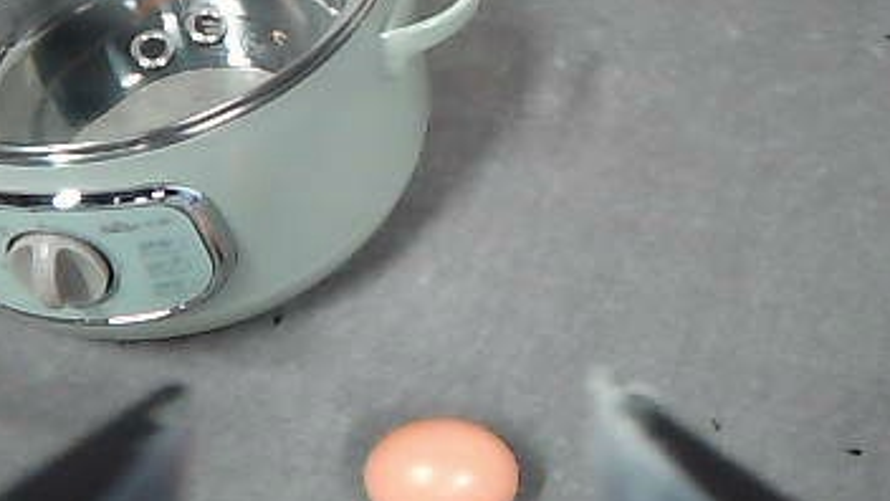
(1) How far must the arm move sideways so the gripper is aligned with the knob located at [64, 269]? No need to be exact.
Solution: Measured left/right from the fingertips, the knob located at [64, 269] sits 130mm to the left.
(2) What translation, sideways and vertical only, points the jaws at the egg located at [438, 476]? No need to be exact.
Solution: To aim the arm at the egg located at [438, 476], jog it 9mm to the right and 178mm down.
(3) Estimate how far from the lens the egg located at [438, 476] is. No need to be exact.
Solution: The egg located at [438, 476] sits 418mm from the camera.
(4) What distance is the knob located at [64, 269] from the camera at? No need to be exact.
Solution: The camera is separated from the knob located at [64, 269] by 427mm.
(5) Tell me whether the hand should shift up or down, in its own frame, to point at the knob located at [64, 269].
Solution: In the gripper's own frame, pointing straight at the knob located at [64, 269] requires the gripper to move down.
